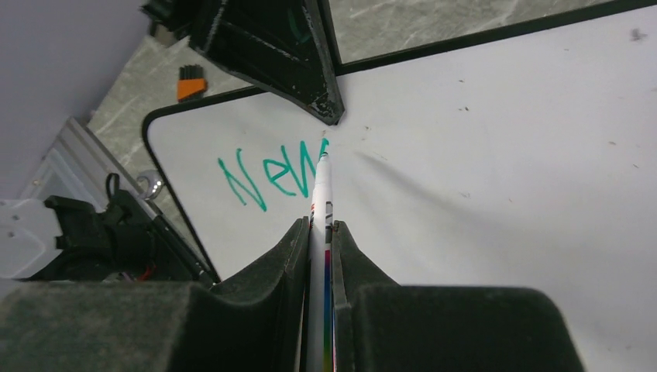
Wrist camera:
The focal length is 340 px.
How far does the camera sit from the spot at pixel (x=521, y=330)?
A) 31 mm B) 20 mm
A

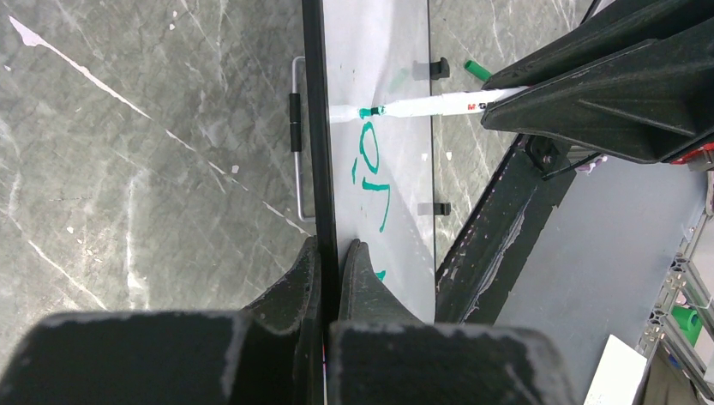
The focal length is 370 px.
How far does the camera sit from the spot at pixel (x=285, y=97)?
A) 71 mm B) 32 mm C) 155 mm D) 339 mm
D

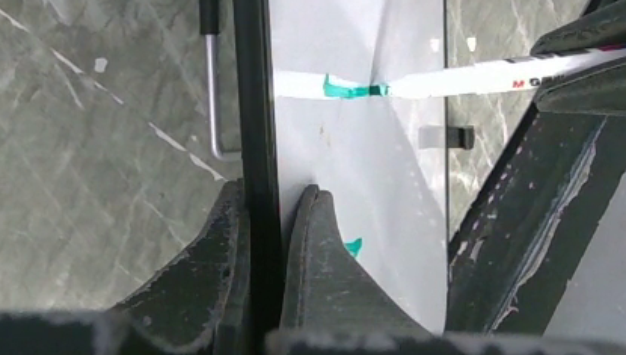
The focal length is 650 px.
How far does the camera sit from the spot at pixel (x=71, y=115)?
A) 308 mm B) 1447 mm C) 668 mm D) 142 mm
A

